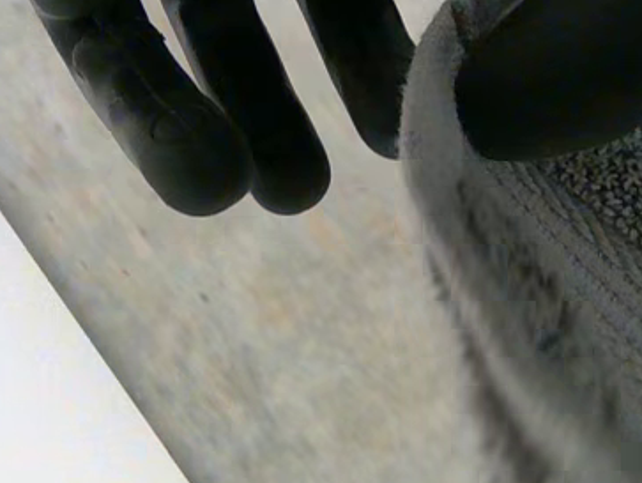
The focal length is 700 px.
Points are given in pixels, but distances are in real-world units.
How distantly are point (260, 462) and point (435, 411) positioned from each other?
0.620ft

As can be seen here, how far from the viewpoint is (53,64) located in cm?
79.1

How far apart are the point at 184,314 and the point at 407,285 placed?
23.7cm

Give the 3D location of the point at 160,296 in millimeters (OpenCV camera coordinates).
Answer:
(-168, 58, 759)

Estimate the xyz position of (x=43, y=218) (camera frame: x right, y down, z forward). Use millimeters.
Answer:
(-298, -26, 785)

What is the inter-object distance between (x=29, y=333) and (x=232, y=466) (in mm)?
250

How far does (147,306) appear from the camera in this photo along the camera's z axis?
2.497 ft

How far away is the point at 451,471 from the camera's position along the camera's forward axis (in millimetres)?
704

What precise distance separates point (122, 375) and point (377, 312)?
0.28m

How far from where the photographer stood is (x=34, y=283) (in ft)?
2.55

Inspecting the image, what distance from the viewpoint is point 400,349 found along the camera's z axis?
0.72 meters

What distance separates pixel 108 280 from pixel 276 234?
18.8 cm

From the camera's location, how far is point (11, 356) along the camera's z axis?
2.404ft

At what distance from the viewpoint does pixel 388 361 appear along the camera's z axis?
28.30 inches

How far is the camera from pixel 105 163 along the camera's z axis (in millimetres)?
776

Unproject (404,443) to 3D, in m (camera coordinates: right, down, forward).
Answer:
(0.086, 0.207, 0.713)

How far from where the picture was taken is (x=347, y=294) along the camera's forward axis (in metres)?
0.73
